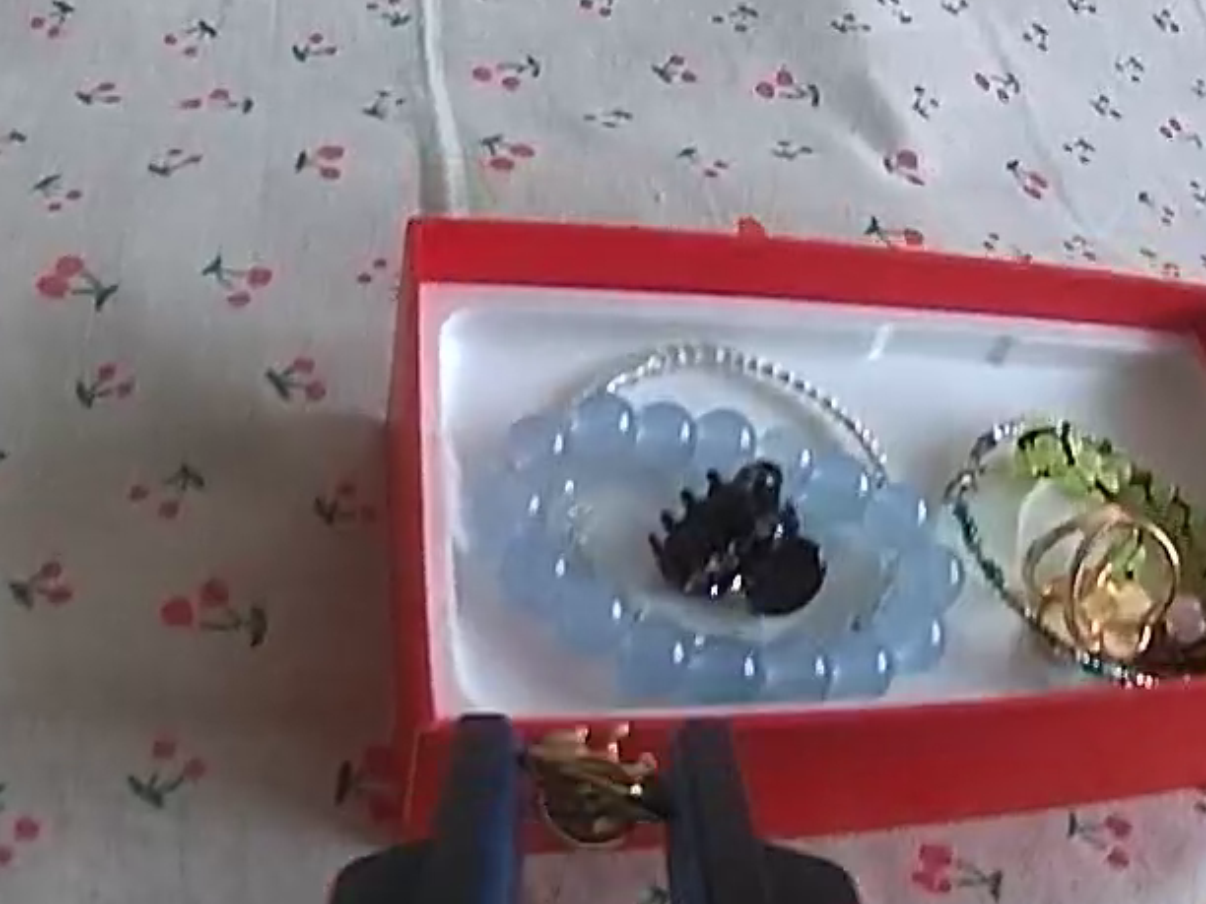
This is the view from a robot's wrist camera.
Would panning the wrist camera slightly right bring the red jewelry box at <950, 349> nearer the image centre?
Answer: Yes.
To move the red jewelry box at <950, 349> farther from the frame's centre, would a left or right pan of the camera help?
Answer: Left.
